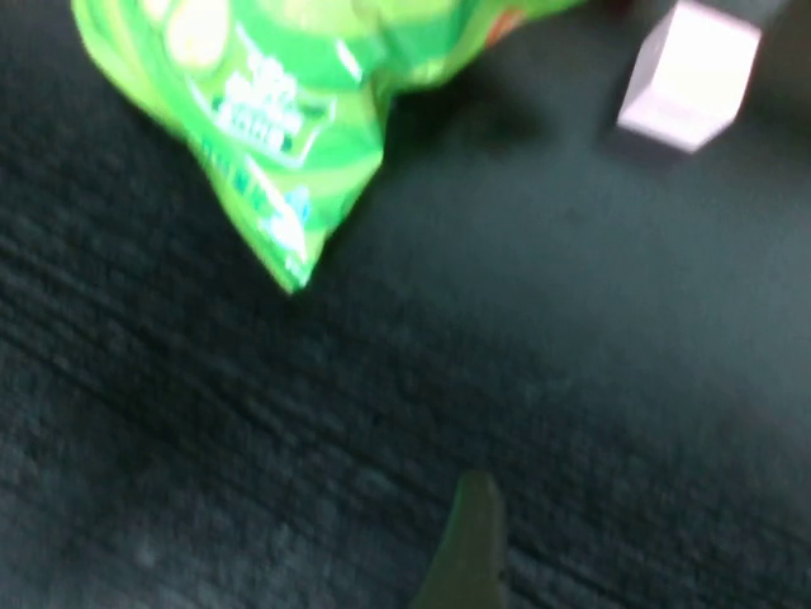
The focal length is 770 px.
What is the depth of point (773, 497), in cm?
32.5
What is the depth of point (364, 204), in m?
0.318
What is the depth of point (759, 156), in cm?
35.0
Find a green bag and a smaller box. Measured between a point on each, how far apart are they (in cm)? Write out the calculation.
Green bag: pixel (276, 89), depth ≈ 25.9 cm
Smaller box: pixel (691, 75), depth ≈ 31.1 cm
Gap in the image plane ≈ 15.9 cm
Depth gap = 31.1 − 25.9 = 5.2 cm
Total distance = √(gap in the image plane² + depth gap²) = √(15.9² + 5.2²) = 16.7 cm
